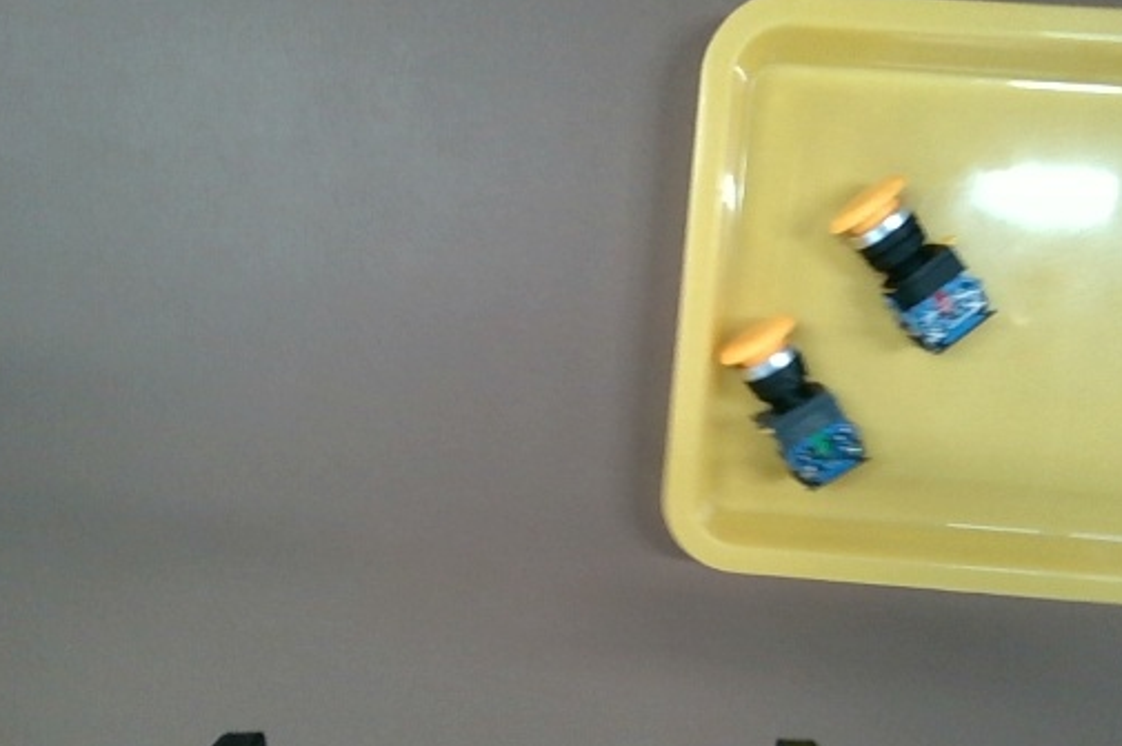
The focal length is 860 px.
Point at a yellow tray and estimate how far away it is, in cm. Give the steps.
Location: (1114, 487)
Endpoints: (973, 591), (1005, 6)
Size in the image = sqrt((1005 - 973)^2 + (591 - 6)^2) = 586 px
Real size ≈ 26.9 cm
Depth = focal length * real size / size in the image = 860 * 26.9 / 586 = 39.5 cm
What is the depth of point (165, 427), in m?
0.45
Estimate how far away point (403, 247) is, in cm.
42.8
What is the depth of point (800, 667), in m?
0.46
